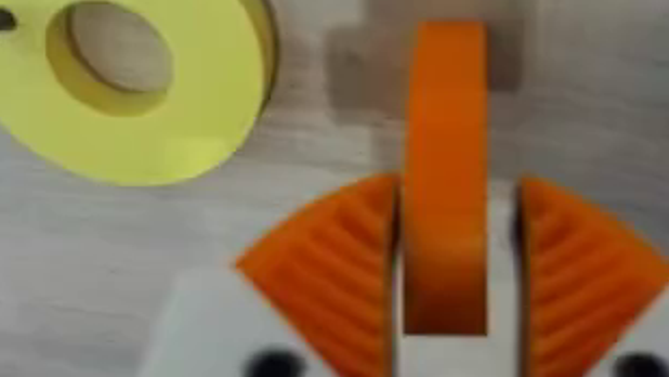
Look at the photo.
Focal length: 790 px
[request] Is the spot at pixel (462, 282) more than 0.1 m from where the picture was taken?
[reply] Yes
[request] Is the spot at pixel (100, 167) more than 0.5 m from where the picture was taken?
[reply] No
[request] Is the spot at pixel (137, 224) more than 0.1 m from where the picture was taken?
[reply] Yes
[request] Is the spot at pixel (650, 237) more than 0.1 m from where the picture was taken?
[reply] Yes
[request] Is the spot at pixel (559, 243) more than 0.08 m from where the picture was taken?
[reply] Yes
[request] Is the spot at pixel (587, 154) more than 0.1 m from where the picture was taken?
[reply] Yes
